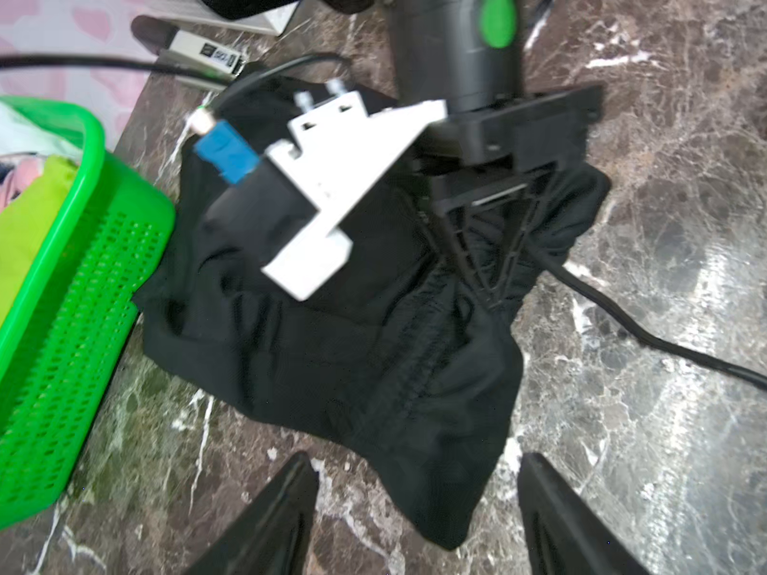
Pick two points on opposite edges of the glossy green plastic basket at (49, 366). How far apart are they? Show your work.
Real size ≈ 32.6 cm
Opposite edges: (48, 505), (91, 115)
Apparent size = sqrt((91 - 48)^2 + (505 - 115)^2) = 392 px
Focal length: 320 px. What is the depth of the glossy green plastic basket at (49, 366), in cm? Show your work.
Distance = focal length * real size / apparent size = 320 * 32.6 / 392 = 26.6 cm
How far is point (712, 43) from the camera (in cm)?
21.3
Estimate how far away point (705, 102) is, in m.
0.207
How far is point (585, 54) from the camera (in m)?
0.240
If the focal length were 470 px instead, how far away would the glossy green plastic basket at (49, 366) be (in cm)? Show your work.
Distance = focal length * real size / apparent size = 470 * 32.6 / 392 = 39.1 cm
